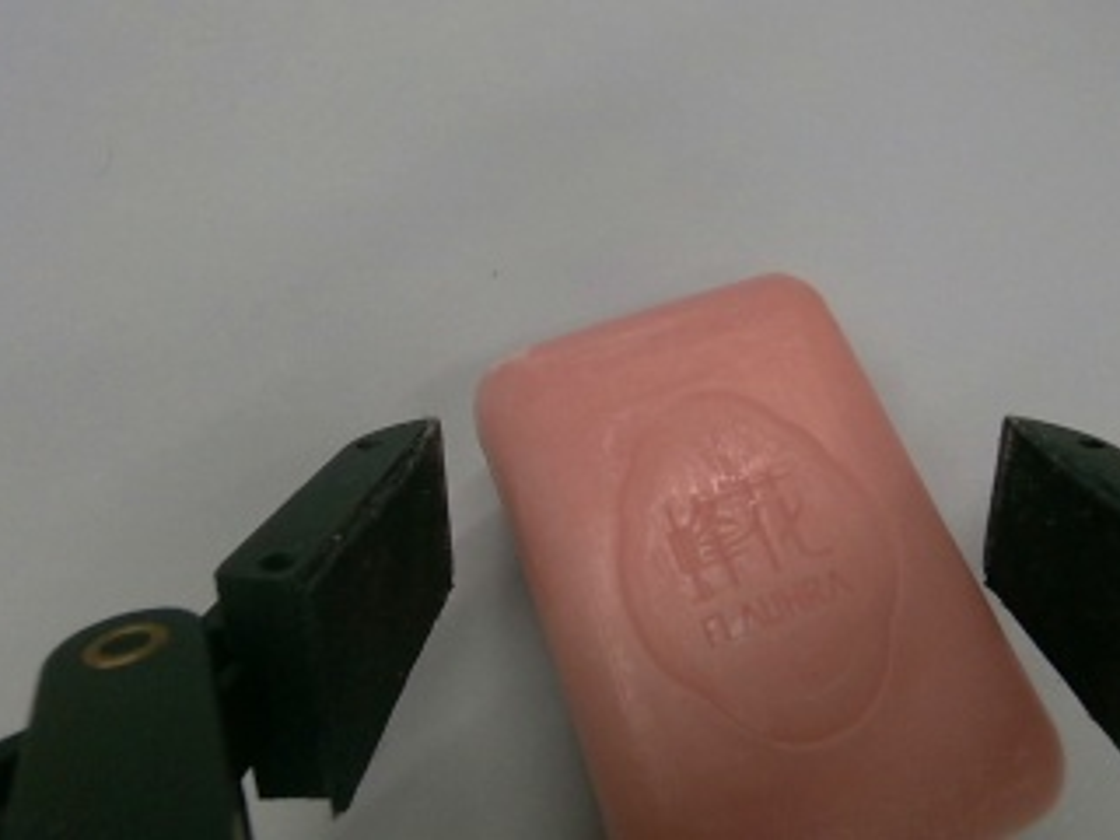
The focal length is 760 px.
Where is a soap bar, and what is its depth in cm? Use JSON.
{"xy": [803, 701], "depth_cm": 8.4}
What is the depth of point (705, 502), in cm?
9.2
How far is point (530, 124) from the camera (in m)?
0.153
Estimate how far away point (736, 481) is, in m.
0.093
